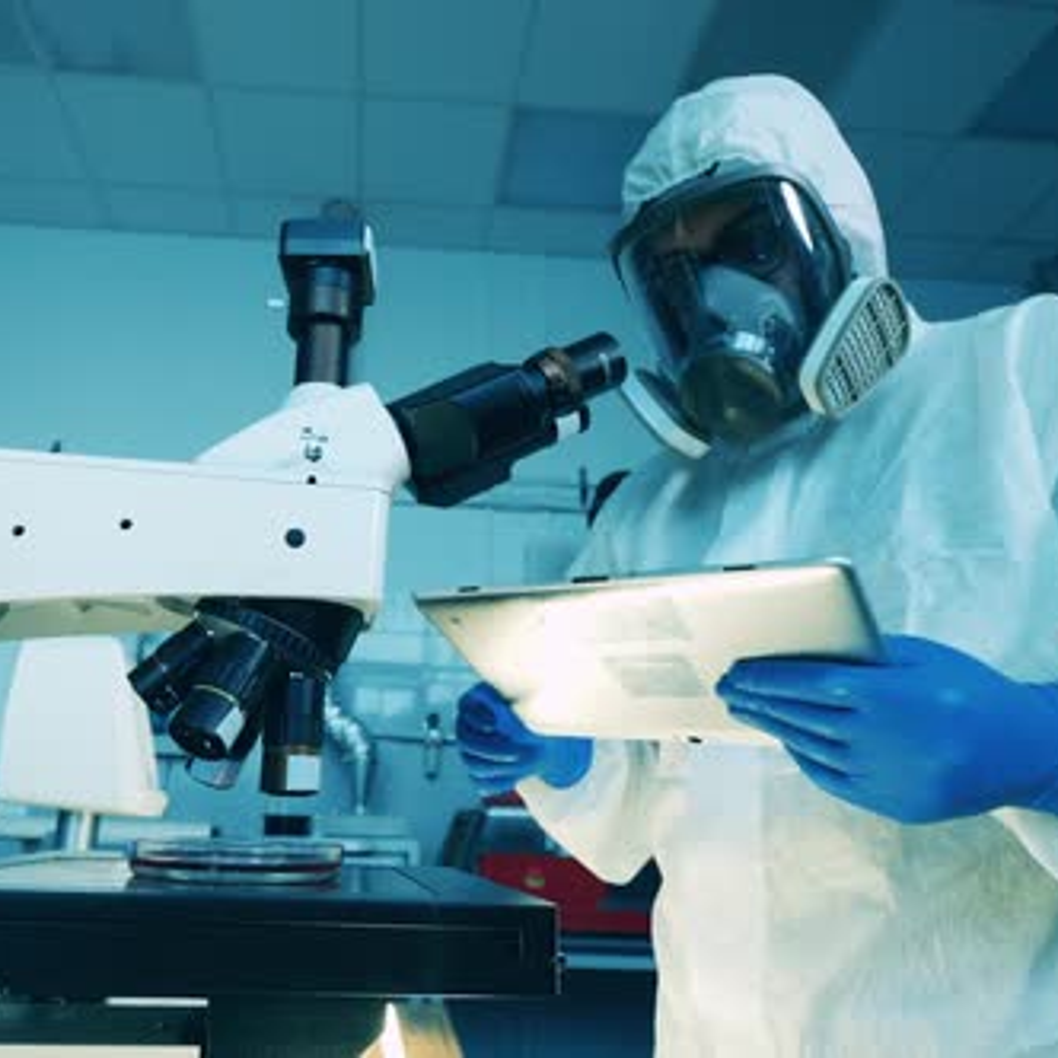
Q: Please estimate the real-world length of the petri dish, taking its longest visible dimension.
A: I make the petri dish about 10.5 centimeters.
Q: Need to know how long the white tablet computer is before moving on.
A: Somewhere around 19.2 centimeters.
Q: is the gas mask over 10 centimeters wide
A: Yes
